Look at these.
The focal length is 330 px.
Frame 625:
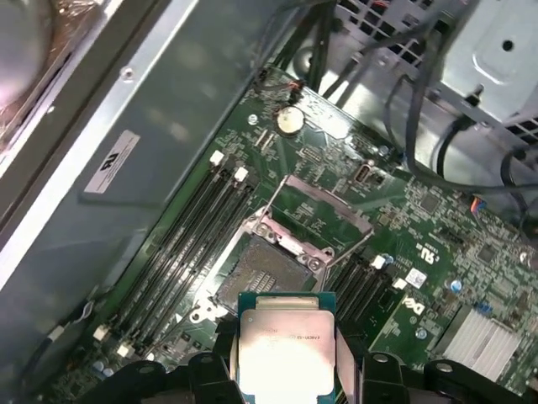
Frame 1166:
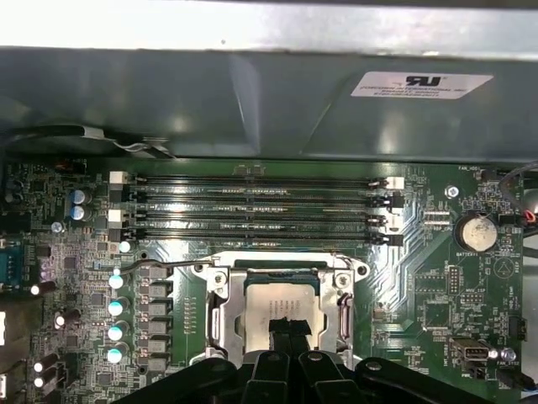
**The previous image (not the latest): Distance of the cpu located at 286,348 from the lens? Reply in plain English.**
14.6 cm or so.

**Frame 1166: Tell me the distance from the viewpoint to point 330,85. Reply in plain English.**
Approximately 8.6 cm.

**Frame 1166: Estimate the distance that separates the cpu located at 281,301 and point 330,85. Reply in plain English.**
That's roughly 13.2 cm.

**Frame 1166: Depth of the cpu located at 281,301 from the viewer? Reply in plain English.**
Roughly 18.7 cm from the viewpoint.

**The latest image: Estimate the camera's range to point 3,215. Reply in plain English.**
About 17.6 cm.

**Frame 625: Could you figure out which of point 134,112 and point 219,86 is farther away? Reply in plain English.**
The more distant is point 219,86.

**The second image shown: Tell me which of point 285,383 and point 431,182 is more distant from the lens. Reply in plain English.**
Point 431,182 is further.

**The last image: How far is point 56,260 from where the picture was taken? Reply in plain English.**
19.4 cm from the camera.

